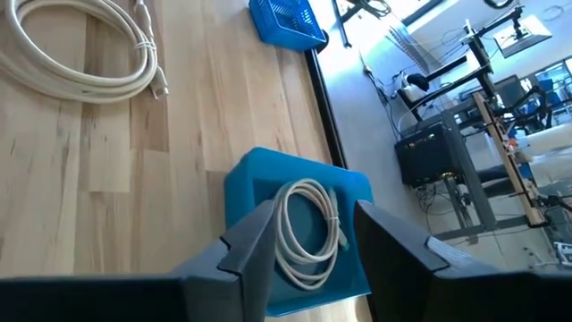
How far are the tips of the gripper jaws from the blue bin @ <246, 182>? 22.9 cm.
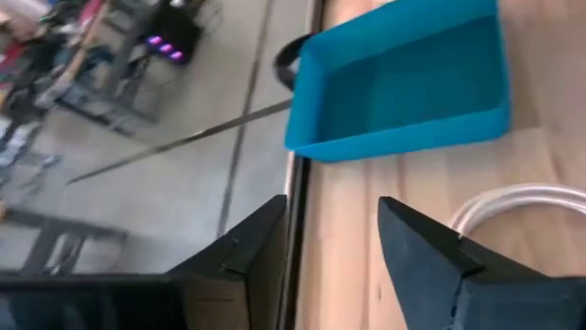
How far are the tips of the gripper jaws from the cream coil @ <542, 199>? 25.1 cm.
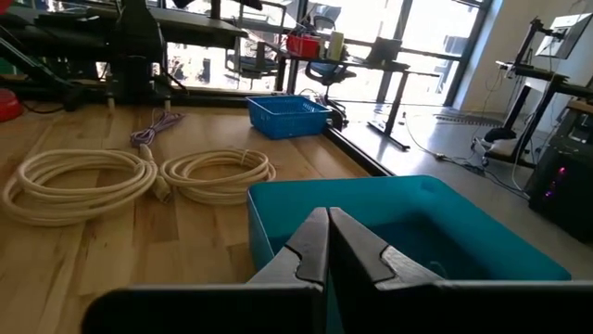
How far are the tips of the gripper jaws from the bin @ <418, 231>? 31.4 cm.
